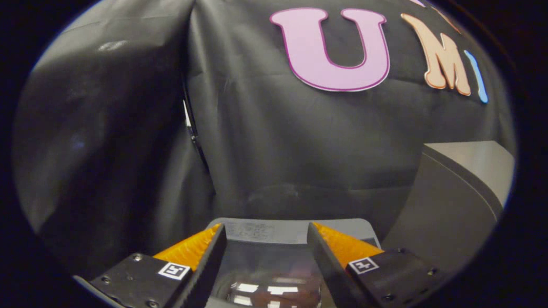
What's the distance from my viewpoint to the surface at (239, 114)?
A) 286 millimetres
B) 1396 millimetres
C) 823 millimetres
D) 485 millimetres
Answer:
A
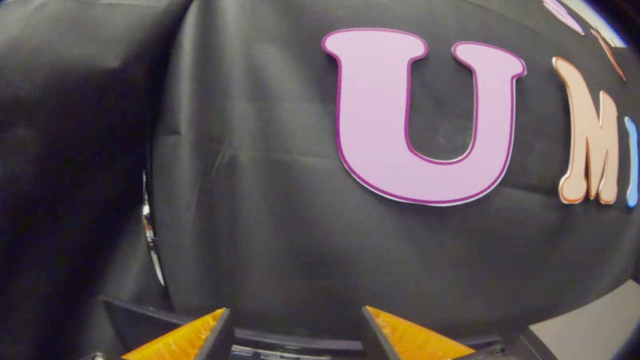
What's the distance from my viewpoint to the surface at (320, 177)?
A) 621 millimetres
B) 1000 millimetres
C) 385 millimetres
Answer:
C
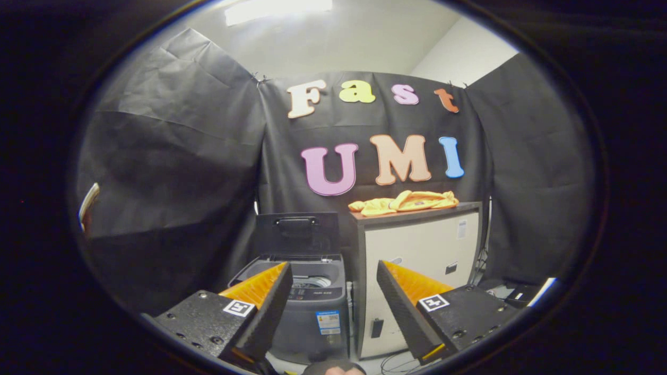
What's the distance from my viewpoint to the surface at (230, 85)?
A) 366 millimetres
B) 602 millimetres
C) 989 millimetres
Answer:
B
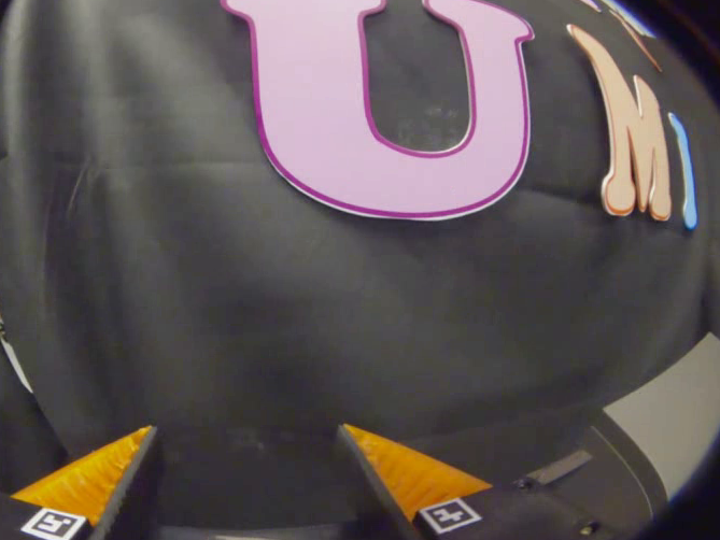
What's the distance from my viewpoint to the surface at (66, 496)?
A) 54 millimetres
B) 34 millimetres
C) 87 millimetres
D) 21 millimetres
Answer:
A
